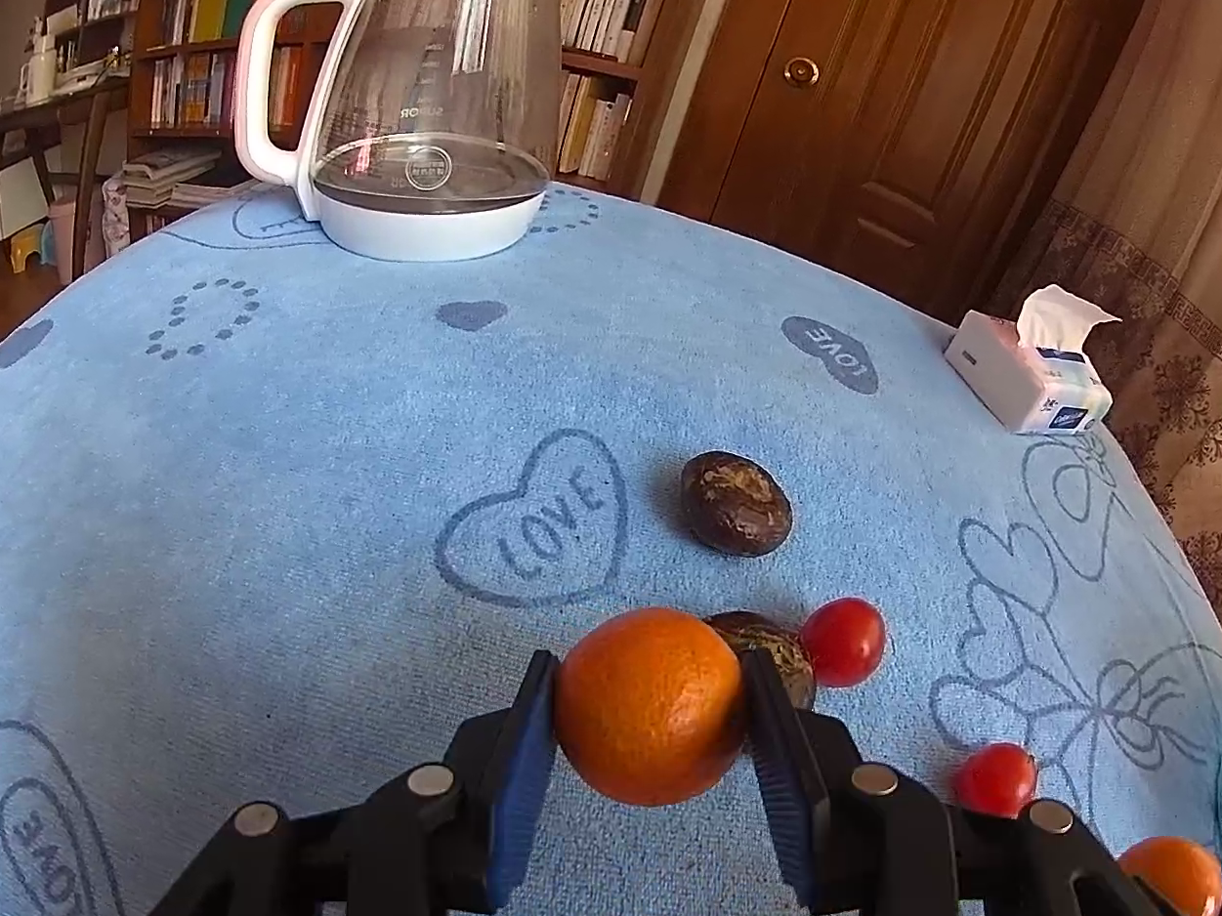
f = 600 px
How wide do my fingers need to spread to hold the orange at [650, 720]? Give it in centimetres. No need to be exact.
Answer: 3 cm
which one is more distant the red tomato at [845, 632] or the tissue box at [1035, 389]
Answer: The tissue box
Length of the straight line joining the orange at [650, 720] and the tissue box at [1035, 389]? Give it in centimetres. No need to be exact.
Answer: 37 cm
